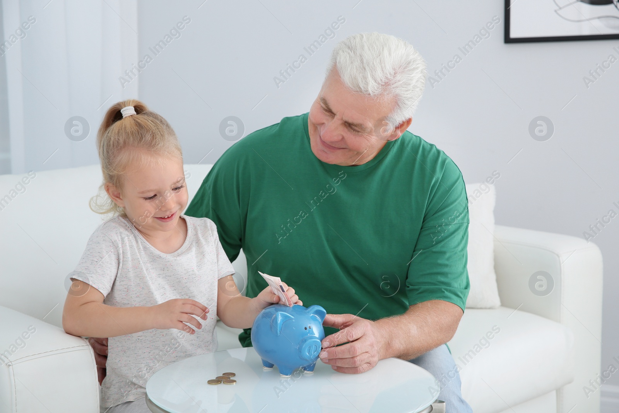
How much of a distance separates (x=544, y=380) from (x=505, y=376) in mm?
216

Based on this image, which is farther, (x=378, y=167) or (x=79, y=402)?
(x=378, y=167)

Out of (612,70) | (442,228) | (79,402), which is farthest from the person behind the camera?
(612,70)

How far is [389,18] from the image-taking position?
242 centimetres

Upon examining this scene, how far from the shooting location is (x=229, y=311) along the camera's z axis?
4.07 feet

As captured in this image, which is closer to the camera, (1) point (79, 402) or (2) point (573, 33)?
(1) point (79, 402)

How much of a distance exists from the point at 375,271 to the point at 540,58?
4.73 feet

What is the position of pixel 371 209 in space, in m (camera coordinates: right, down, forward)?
(0.16, 0.01, 1.43)

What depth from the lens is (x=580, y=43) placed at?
2295 mm

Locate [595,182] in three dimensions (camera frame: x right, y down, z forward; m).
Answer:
(1.19, -0.10, 2.32)

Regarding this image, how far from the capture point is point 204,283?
1.23 metres

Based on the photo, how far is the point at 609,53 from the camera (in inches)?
89.2

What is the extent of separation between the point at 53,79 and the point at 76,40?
0.66ft

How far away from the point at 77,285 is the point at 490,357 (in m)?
1.16

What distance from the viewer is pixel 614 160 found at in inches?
90.5

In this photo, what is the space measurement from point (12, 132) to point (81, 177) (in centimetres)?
55

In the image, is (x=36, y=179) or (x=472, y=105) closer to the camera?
(x=36, y=179)

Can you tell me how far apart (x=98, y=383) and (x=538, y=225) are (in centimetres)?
194

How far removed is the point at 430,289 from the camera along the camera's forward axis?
4.39 feet

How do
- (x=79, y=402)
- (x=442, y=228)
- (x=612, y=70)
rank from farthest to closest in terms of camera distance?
(x=612, y=70)
(x=442, y=228)
(x=79, y=402)

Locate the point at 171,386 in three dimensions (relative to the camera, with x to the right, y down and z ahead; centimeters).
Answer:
(-23, 30, 94)

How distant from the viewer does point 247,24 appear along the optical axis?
251cm

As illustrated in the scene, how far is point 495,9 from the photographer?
236cm
